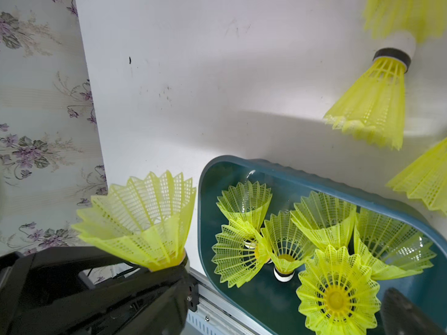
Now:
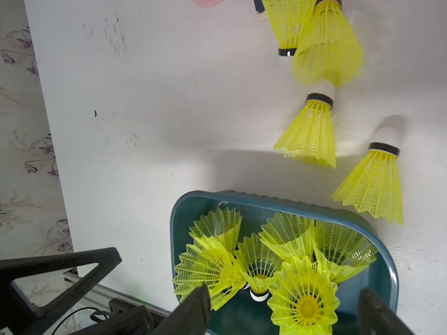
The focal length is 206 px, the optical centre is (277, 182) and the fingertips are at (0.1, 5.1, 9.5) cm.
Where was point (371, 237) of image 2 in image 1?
[438, 240]
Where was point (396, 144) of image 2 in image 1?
out of view
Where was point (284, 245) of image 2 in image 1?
[318, 230]
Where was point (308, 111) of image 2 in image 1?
[377, 71]
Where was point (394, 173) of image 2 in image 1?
out of view
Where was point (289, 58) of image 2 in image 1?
[360, 2]
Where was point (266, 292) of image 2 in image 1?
[291, 274]
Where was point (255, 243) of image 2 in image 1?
[281, 221]
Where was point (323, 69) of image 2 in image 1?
[404, 17]
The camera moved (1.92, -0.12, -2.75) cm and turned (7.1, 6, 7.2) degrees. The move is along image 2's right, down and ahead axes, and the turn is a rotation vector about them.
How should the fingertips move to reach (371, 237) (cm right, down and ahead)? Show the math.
Same point in image 1: (438, 240)
Lens distortion: small
Corrected for the turn = (438, 240) rotated by (-7.1, -6, -7.2) degrees = (418, 244)
Shift in x = 418 - 371 = 47 px
Pixels from centre = 418 - 277 = 141 px
Depth = (focal length × move right - pixels from centre × move ahead) / shift = (206 × 1.92 - 141 × (-2.75)) / 47 = (395.52 - (-387.75)) / 47 = 783.27 / 47 = 16.7 cm
Right of the camera ≈ 7.6 cm
Down from the camera ≈ 4.2 cm
From the fingertips = (right, down, depth) - fingertips = (7.6, 4.2, 16.7) - (0.1, 5.1, 9.5) = (7.5, -0.9, 7.2) cm
Between the fingers? no
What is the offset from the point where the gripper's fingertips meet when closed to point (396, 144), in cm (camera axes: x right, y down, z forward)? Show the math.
Same point in image 1: out of view, so can't triangulate
Depth ≈ 17.7 cm
Right of the camera ≈ 10.2 cm
Down from the camera ≈ -3.0 cm
From the fingertips = (right, down, depth) - fingertips = (10.2, -3.0, 17.7) - (0.1, 5.1, 9.5) = (10.1, -8.1, 8.2) cm
Between the fingers? no
